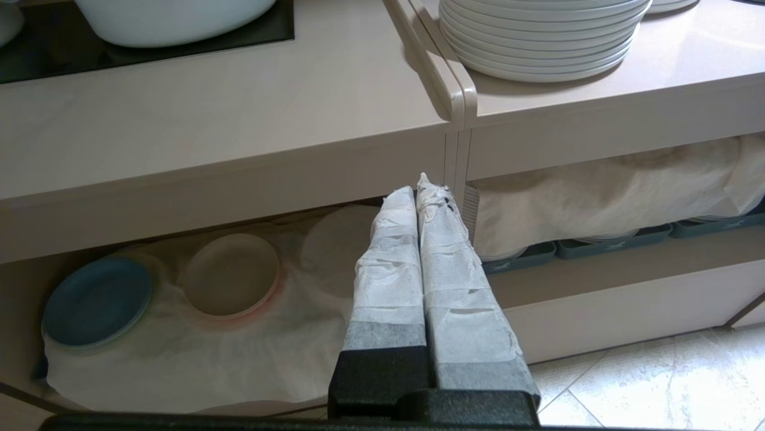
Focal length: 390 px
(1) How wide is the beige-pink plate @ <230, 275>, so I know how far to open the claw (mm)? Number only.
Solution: 194
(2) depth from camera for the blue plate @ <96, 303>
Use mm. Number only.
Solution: 778
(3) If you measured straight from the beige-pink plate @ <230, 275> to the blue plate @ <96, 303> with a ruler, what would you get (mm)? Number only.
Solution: 274
